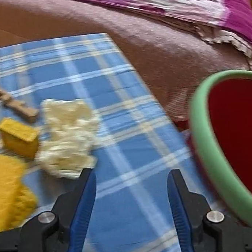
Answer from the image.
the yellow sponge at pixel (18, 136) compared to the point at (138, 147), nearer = yellow sponge at pixel (18, 136)
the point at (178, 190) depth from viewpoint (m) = 0.10
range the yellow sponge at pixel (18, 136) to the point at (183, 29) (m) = 0.59
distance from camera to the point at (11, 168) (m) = 0.16
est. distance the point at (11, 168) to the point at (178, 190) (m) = 0.13
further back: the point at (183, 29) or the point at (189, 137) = point at (183, 29)
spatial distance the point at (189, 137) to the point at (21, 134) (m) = 0.18
